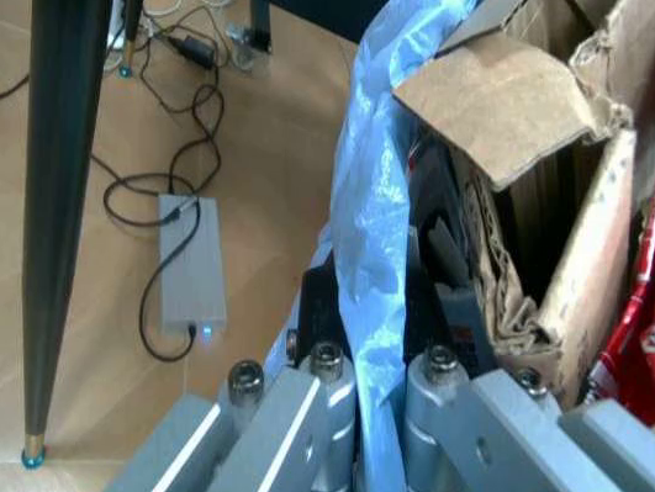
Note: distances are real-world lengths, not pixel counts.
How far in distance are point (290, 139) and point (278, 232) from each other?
29.3 centimetres

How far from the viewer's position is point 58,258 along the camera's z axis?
40.8cm

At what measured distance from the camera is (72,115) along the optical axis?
32.6 centimetres

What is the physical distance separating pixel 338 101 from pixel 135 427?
107.2cm

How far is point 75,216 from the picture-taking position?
15.20 inches

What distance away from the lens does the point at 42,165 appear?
1.133 feet

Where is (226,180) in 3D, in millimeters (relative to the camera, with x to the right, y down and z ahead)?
(-275, -132, 1099)

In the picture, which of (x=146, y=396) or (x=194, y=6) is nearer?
(x=146, y=396)

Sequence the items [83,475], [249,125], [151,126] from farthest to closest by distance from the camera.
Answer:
1. [249,125]
2. [151,126]
3. [83,475]

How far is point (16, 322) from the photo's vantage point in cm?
74.1

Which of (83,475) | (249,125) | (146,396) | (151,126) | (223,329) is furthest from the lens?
(249,125)

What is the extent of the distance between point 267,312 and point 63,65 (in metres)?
0.710

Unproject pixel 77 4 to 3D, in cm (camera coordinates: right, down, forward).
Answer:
(-17.4, -12.6, 28.1)

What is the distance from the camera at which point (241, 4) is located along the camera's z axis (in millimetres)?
1485

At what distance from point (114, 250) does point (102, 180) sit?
151 millimetres

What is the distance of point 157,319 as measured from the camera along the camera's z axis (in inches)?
33.50

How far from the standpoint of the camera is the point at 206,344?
876mm

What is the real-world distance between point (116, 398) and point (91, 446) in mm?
73

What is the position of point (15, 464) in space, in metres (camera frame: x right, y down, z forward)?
(-0.513, 0.269, 0.649)

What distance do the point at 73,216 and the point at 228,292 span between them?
0.579 metres

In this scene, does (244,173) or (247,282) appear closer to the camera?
(247,282)

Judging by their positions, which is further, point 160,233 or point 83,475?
point 160,233

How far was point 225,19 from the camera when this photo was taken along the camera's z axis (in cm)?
141.0
